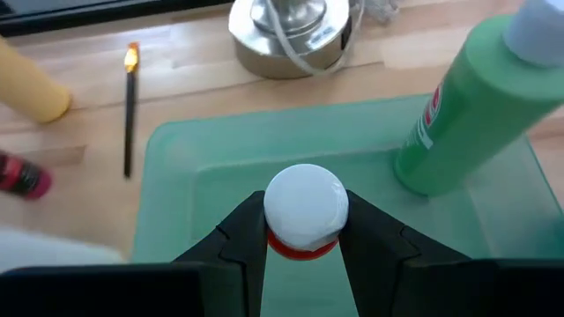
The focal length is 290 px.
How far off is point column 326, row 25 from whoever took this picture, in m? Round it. Approximately 0.28 m.
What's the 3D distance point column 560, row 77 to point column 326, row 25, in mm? Approximately 208 mm.
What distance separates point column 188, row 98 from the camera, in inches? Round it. Approximately 12 in.
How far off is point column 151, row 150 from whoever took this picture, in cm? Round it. Approximately 29 cm.
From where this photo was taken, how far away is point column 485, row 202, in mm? Approximately 229 mm.
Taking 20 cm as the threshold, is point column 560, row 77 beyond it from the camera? No.
